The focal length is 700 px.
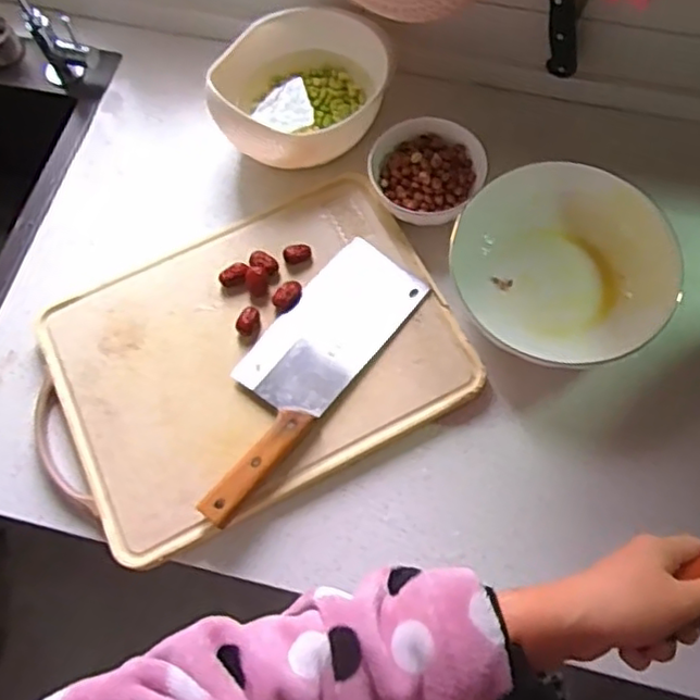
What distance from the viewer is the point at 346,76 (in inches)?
31.62

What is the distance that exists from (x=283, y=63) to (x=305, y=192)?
0.160 meters

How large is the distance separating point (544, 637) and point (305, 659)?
0.127m

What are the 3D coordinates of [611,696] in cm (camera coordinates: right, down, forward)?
(47.8, 62.8, 127.4)

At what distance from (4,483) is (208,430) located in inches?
7.49

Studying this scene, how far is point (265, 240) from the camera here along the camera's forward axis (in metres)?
0.739

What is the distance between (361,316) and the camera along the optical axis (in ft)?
2.245

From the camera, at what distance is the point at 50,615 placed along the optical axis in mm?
1585

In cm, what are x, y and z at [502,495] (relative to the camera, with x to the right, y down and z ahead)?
(14.0, 13.1, 63.5)

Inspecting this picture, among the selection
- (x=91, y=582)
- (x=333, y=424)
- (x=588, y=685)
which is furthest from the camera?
(x=91, y=582)

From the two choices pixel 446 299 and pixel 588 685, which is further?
pixel 588 685

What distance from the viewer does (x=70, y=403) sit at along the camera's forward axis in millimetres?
683

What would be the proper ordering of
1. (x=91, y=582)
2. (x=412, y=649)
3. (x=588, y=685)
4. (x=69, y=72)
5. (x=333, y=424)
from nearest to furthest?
(x=412, y=649) < (x=333, y=424) < (x=69, y=72) < (x=588, y=685) < (x=91, y=582)

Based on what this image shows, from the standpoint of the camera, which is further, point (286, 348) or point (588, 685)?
point (588, 685)

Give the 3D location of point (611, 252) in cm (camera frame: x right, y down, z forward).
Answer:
(25.9, -9.7, 67.4)

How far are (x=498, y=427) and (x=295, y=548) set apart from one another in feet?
0.703

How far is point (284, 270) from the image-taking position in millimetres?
711

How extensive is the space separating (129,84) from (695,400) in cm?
74.9

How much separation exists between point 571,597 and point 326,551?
0.944 ft

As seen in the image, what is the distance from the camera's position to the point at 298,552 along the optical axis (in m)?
0.630

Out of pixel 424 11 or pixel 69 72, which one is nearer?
pixel 424 11

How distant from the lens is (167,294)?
0.701 metres

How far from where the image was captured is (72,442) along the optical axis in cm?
66.9
